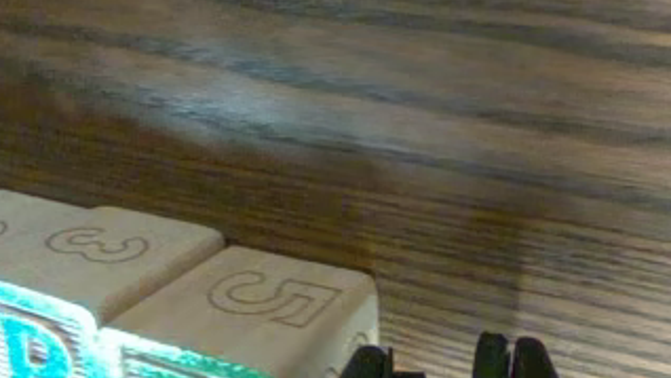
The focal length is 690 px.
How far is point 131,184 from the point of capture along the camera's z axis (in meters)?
0.135

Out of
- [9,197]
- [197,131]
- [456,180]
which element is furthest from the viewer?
[9,197]

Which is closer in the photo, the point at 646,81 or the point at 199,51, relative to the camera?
the point at 646,81

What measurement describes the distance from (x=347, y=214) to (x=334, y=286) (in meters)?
0.012

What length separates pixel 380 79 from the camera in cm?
10.3

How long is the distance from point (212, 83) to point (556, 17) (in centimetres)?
5.9

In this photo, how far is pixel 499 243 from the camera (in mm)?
103

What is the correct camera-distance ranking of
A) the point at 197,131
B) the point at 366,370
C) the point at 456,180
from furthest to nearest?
the point at 197,131 > the point at 456,180 > the point at 366,370

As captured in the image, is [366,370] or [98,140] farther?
[98,140]

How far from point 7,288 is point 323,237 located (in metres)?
0.049

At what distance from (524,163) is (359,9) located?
0.033 metres

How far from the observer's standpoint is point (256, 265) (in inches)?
4.69

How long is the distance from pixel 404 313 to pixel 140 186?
0.184 ft

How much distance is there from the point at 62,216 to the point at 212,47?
0.149 ft

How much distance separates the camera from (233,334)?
9.9cm

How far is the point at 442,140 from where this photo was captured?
0.102m

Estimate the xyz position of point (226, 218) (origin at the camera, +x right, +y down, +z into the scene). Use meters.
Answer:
(-0.019, 0.005, 0.126)

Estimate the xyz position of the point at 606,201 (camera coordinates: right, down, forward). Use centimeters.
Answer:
(3.8, 0.2, 9.3)

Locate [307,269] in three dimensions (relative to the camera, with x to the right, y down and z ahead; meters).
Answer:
(-0.004, 0.013, 0.117)

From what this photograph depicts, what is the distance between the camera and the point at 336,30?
0.342 ft

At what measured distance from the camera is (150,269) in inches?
4.47

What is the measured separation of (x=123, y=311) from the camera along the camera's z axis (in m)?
0.107

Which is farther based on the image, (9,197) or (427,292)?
(9,197)
